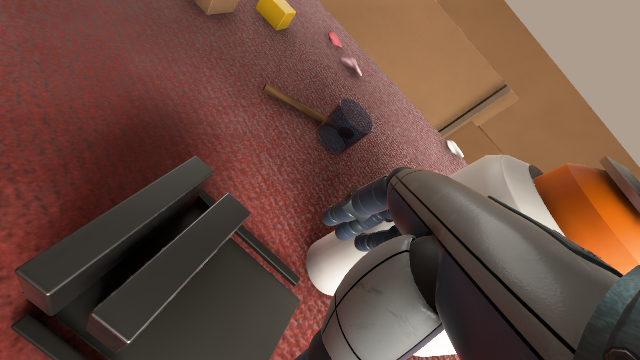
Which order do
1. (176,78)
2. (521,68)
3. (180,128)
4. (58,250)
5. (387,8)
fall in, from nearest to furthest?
(58,250) → (180,128) → (176,78) → (387,8) → (521,68)

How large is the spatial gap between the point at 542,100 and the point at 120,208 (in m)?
2.04

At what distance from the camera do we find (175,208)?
0.23m

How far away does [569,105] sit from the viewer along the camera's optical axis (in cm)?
155.3

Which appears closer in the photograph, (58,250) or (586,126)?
(58,250)

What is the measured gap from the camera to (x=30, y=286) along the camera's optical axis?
0.483 feet

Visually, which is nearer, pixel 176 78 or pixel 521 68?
pixel 176 78

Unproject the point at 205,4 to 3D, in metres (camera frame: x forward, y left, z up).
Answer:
(0.444, 0.183, 0.281)

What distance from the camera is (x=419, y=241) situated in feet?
0.27

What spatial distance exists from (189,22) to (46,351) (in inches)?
16.70

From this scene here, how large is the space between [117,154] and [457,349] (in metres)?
0.31

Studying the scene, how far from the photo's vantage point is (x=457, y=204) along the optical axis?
82 millimetres

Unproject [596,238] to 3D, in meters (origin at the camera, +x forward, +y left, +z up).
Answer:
(0.229, -0.228, -0.048)

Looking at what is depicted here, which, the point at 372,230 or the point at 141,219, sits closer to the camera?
the point at 141,219

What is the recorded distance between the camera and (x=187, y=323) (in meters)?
0.23

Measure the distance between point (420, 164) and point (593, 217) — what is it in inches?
17.55

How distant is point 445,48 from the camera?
1399mm

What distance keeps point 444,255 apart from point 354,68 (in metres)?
0.67

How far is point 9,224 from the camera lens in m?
0.20

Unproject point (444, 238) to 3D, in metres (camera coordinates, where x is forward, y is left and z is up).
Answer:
(0.075, -0.034, -0.016)

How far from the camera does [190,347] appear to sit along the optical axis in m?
0.22

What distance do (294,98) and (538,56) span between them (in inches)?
65.59

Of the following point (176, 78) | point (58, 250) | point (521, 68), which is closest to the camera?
point (58, 250)
